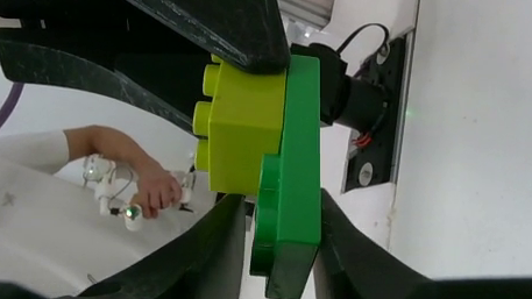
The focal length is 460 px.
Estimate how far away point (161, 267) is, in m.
0.085
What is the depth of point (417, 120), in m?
0.530
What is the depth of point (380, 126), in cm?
58.1
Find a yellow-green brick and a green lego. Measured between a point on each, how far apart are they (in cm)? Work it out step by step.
Yellow-green brick: at (241, 122), depth ≈ 12.3 cm
Green lego: at (288, 207), depth ≈ 10.8 cm
Offset in the image plane ≈ 2.4 cm
Depth offset = 12.3 - 10.8 = 1.5 cm
Distance = √(offset in the image plane² + depth offset²) = √(2.4² + 1.5²) = 2.8 cm
